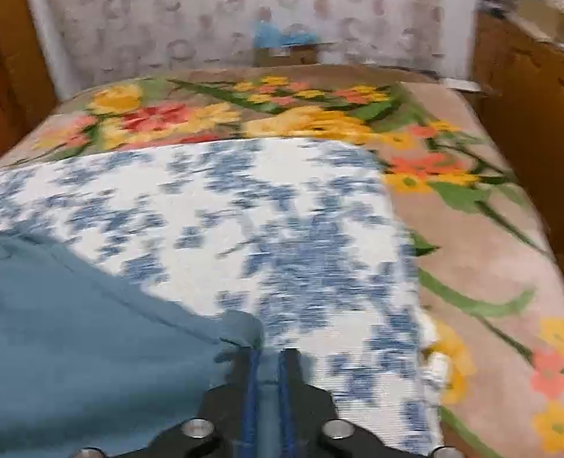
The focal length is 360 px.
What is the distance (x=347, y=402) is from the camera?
0.475ft

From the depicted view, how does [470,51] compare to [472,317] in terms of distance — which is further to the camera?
[470,51]

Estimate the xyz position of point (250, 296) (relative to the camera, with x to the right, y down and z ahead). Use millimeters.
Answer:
(-17, 35, 191)

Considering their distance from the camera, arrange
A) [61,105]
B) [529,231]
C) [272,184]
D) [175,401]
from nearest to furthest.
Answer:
[175,401]
[272,184]
[529,231]
[61,105]

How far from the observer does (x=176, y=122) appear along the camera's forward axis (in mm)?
958

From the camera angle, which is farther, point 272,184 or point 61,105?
point 61,105

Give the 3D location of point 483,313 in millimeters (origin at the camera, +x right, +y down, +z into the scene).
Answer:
(287, 110, 453)

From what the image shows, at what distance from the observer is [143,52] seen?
178.0cm

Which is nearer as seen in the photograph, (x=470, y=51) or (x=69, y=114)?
(x=69, y=114)

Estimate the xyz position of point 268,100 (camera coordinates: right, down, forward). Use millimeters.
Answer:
(-37, -381, 1036)

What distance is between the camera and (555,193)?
106.6cm

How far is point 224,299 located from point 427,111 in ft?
3.248

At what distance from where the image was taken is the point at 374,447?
7.3cm

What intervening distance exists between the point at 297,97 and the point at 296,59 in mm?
674

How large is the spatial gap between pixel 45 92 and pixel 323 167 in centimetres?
201.2

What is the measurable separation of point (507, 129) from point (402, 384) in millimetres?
1658

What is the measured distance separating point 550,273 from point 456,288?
0.206m

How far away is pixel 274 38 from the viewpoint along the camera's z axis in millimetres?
1645

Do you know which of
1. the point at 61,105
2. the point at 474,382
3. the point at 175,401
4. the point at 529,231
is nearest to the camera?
the point at 175,401

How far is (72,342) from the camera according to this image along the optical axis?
160mm

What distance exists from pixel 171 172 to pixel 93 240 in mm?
87

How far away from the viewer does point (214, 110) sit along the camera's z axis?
1.002 meters

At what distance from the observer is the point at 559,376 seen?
14.67 inches
